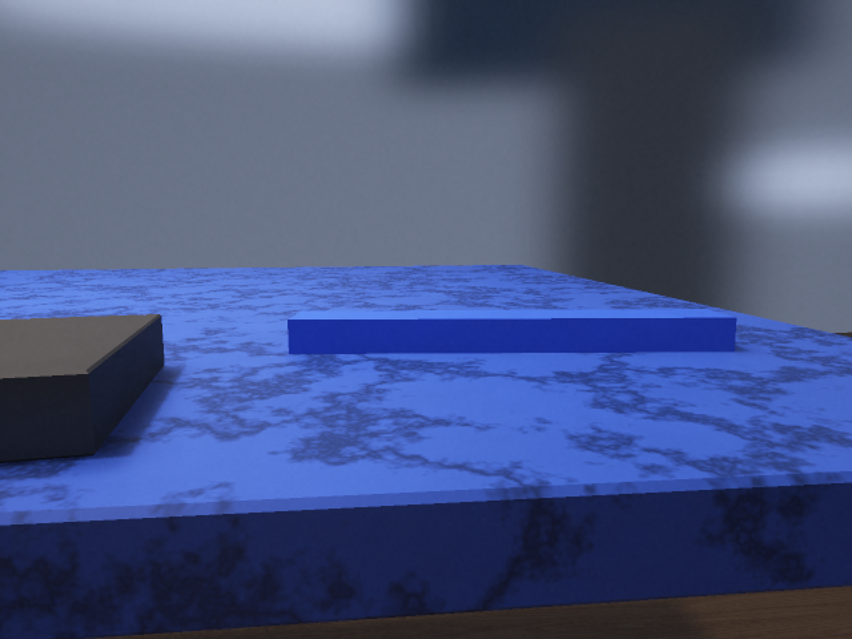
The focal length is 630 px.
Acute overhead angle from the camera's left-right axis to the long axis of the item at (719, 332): 0°
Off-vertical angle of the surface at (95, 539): 0°
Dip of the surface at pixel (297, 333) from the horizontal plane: 90°
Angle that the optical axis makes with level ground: 8°
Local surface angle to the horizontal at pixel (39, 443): 90°
